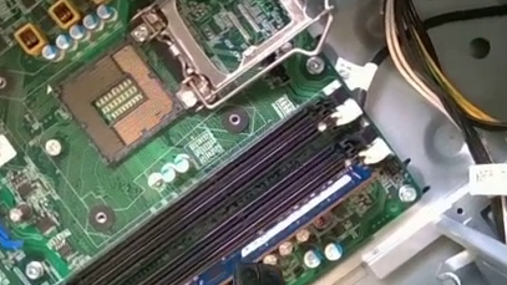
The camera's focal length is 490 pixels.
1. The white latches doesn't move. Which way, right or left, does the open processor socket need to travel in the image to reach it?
right
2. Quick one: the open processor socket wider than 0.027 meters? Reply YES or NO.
YES
